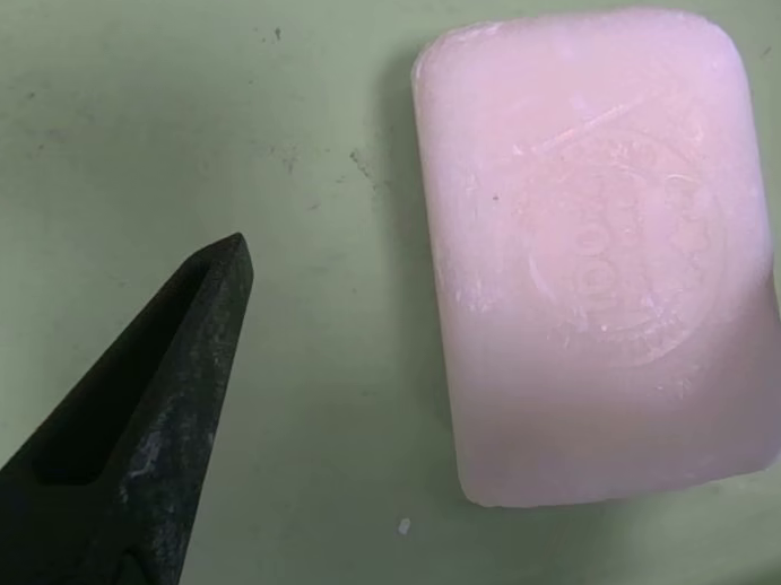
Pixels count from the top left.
### Teleop here, how wide is the soap near (x=600, y=258) so I can set the jaws? [cm] Leave out the unit.
5.9

### How far back from the lens is the tray near (x=172, y=156)? [cm] Leave out the unit.
15.2

### Find the distance between the tray near (x=172, y=156) and the soap near (x=600, y=258). [cm] Leave out the unit.
9.1

